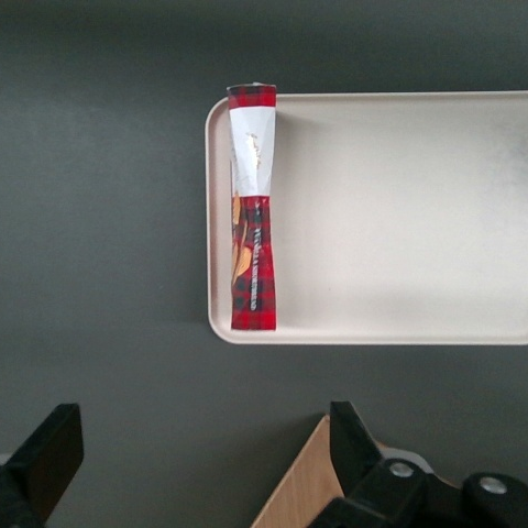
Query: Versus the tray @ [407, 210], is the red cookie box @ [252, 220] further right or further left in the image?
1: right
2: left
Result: 2
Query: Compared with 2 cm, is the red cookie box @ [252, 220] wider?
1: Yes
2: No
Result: 1
